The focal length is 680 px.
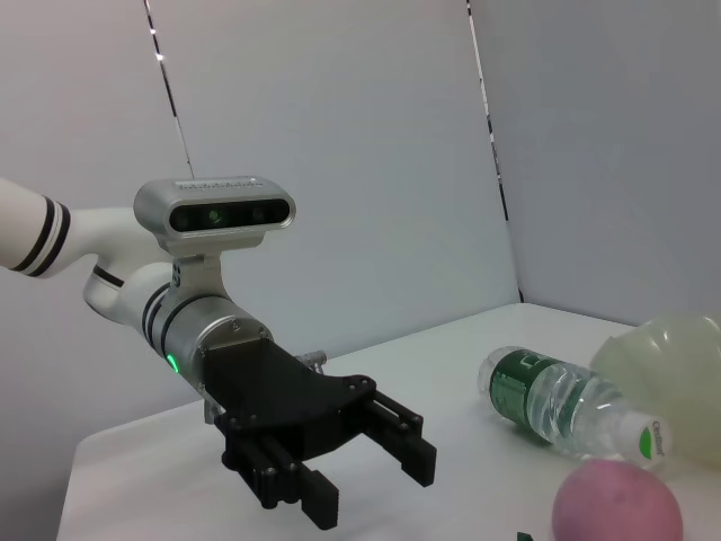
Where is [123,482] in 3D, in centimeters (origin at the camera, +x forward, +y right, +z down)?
(62.9, -22.4, 19.3)

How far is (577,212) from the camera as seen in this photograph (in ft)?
2.61

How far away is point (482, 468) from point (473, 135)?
21.03 inches

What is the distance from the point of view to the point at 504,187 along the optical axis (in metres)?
0.94

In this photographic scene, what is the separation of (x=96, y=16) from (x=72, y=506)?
0.53m

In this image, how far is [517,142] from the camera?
0.88 metres

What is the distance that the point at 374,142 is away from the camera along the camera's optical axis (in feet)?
2.90

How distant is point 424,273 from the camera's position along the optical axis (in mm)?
919

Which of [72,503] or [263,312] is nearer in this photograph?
[72,503]

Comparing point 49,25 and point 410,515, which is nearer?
point 410,515

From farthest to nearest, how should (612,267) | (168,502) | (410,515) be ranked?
1. (612,267)
2. (168,502)
3. (410,515)

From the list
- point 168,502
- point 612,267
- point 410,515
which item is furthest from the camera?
point 612,267

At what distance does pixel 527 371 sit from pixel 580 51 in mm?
382

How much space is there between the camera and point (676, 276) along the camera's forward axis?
2.197 feet

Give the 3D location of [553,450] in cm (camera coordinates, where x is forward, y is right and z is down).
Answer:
(50.7, 13.7, 13.2)

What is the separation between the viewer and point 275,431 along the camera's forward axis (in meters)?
0.34

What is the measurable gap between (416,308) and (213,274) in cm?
50.6

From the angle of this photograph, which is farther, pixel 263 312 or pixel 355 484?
pixel 263 312

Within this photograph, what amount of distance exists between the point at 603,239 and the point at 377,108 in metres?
0.33

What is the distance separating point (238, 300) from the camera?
0.85m

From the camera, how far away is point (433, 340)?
33.84 inches

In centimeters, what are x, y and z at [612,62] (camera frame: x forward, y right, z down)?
(68.1, 24.1, -20.7)

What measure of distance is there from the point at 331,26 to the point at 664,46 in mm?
407
